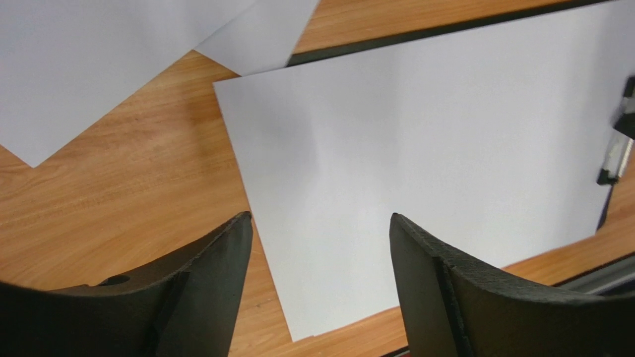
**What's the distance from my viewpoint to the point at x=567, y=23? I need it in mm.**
around 216 millimetres

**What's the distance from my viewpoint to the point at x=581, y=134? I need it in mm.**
around 263 millimetres

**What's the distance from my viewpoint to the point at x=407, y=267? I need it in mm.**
around 119 millimetres

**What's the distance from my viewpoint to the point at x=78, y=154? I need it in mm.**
around 165 millimetres

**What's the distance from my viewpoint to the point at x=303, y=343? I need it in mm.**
around 271 millimetres

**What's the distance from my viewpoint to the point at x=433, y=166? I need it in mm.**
around 234 millimetres

